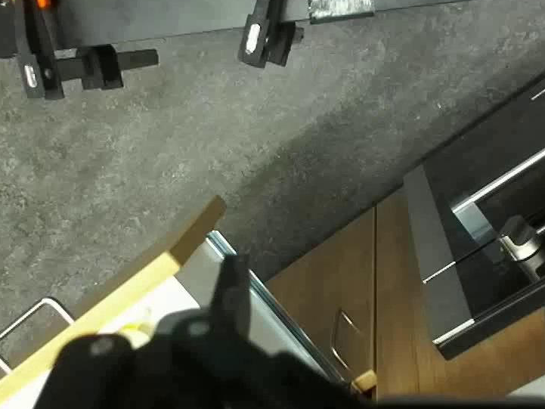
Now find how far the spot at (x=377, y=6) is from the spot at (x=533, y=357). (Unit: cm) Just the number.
30.2

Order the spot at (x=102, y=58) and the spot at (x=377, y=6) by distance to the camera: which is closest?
spot at (x=377, y=6)

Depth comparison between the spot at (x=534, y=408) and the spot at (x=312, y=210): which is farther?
spot at (x=312, y=210)

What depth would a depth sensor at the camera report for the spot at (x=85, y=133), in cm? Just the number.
133.2

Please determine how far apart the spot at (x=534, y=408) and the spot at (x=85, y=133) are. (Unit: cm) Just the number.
134.7

